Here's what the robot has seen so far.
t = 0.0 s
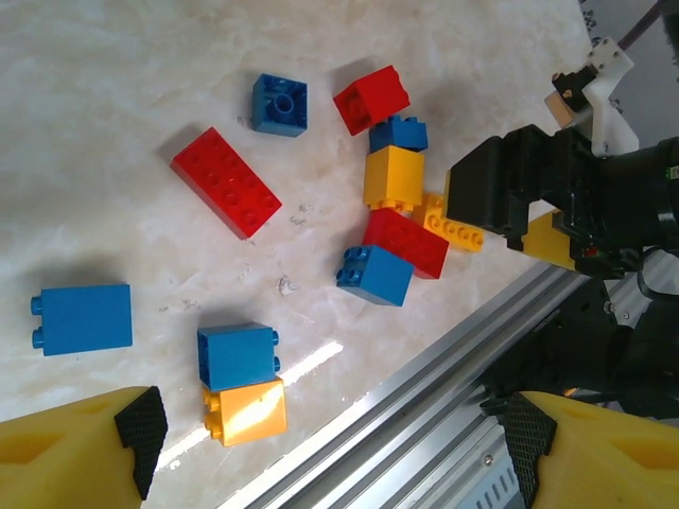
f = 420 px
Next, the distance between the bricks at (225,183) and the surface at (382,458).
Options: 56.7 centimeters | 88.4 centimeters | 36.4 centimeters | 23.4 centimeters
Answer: 23.4 centimeters
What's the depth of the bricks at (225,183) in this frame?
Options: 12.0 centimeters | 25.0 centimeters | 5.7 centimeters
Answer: 25.0 centimeters
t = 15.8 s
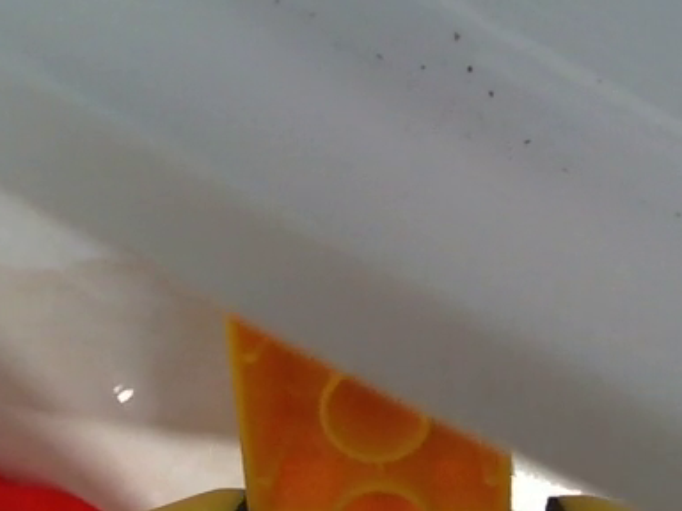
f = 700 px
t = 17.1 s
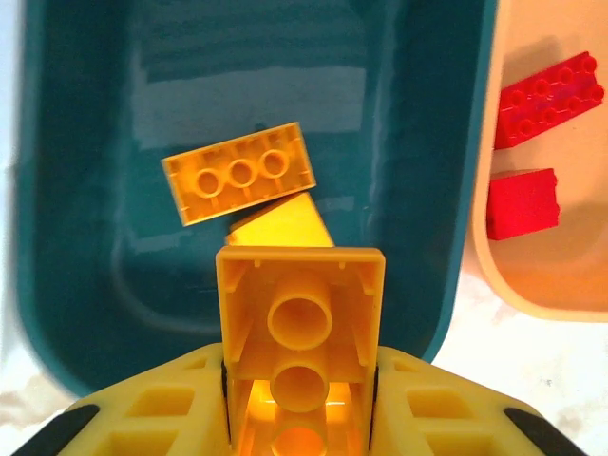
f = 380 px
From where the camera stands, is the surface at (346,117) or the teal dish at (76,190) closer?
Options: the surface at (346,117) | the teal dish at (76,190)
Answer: the teal dish at (76,190)
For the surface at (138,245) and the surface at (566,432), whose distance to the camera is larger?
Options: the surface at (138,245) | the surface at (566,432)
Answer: the surface at (566,432)
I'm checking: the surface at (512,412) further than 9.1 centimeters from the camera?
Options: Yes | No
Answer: No
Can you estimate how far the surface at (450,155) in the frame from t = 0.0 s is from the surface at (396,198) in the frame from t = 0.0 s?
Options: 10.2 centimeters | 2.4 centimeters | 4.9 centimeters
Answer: 10.2 centimeters
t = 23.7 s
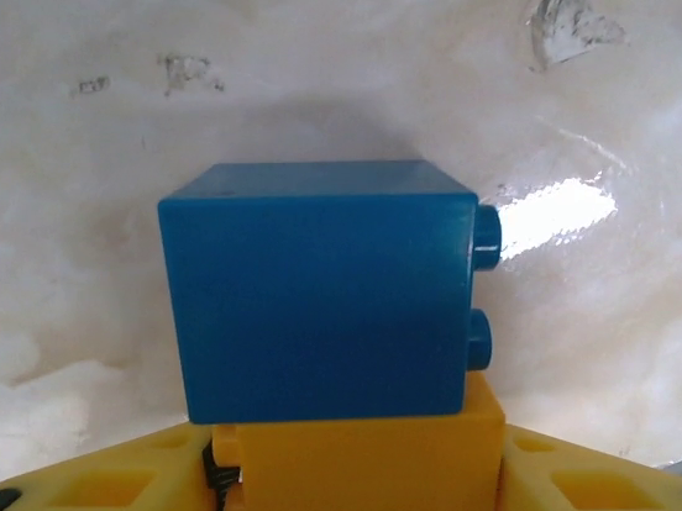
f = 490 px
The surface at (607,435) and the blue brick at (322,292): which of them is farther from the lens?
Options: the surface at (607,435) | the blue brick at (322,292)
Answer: the surface at (607,435)
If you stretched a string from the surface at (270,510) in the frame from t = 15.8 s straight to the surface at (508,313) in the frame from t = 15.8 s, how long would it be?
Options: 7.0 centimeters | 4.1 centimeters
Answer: 4.1 centimeters
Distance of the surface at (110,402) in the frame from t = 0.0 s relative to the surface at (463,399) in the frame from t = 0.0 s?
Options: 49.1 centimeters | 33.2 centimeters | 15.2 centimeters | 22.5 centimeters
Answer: 33.2 centimeters
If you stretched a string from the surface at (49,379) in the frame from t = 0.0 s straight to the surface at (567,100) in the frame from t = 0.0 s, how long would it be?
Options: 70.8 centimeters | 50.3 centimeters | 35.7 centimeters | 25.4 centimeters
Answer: 35.7 centimeters
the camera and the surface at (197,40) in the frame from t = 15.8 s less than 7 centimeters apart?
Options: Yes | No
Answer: No
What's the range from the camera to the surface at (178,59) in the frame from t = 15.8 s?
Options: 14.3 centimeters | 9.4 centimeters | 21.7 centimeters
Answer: 9.4 centimeters
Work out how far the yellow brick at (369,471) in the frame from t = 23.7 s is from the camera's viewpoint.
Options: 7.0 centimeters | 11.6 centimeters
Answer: 7.0 centimeters
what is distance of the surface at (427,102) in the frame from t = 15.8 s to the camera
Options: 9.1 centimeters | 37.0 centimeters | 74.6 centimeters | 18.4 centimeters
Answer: 9.1 centimeters
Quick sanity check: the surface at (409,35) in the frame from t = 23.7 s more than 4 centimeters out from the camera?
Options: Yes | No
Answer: Yes
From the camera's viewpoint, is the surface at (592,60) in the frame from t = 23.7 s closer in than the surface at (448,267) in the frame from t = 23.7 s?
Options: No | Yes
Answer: No
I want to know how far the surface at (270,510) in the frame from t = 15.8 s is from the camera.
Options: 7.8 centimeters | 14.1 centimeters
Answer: 7.8 centimeters
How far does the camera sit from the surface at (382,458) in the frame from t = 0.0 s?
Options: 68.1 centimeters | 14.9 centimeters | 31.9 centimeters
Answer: 31.9 centimeters
